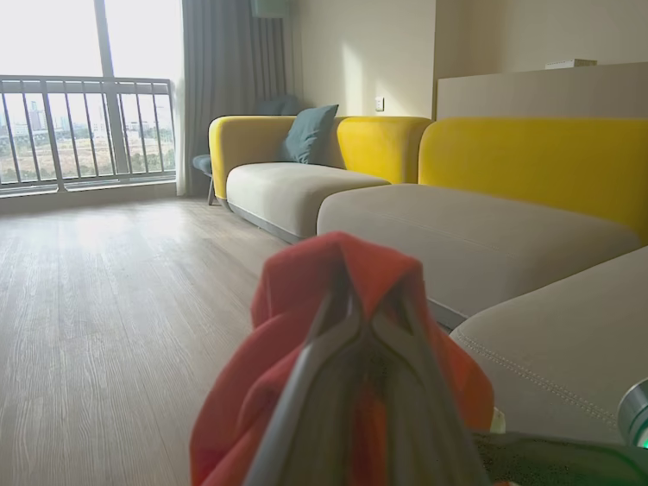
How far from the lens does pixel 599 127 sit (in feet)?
4.200

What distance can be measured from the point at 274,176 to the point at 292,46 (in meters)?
1.915

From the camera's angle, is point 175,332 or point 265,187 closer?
point 175,332

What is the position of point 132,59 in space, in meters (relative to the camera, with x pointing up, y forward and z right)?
(1.432, 3.401, -1.491)

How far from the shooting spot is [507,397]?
58.2 cm

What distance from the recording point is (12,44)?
118.10 inches

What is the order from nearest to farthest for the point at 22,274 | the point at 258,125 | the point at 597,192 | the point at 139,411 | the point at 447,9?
1. the point at 139,411
2. the point at 597,192
3. the point at 22,274
4. the point at 447,9
5. the point at 258,125

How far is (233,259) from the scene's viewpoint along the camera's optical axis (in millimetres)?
2086

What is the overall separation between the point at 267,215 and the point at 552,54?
1699 mm

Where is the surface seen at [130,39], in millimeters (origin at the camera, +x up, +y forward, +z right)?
(1577, 3351, -1489)

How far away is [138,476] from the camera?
2.920ft

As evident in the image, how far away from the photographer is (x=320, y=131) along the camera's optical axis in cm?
265.9

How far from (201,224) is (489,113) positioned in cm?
182.8

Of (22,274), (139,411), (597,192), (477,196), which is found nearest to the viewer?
(139,411)

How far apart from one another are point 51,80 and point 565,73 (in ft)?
11.050

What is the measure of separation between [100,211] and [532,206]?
291.7cm

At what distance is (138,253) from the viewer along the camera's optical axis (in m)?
2.231

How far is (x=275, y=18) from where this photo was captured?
363.6cm

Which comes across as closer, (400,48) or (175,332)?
(175,332)

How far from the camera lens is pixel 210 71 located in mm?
3502

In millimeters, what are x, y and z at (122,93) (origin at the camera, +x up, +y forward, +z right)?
(1168, 3423, -1567)

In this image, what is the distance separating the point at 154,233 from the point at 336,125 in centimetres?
126.8
